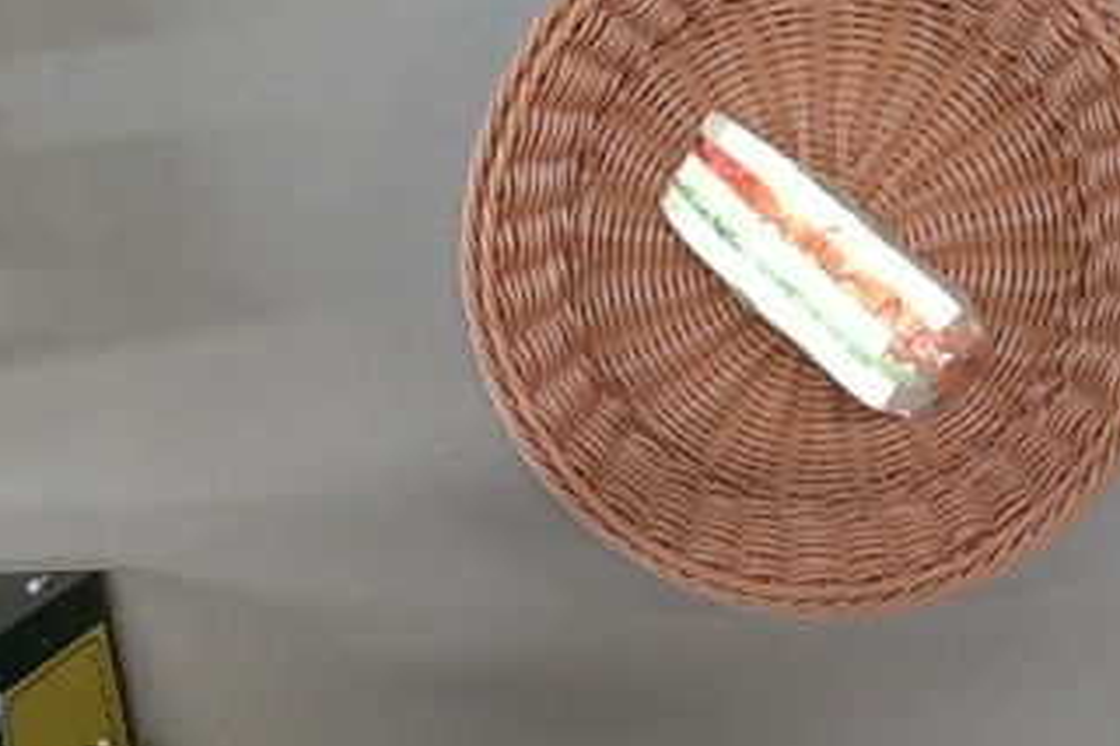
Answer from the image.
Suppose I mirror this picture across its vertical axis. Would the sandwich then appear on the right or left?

Left

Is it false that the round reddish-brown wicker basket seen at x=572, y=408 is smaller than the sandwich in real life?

Yes

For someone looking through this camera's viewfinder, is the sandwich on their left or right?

Right

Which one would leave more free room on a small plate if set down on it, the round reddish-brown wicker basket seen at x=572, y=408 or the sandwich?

The sandwich

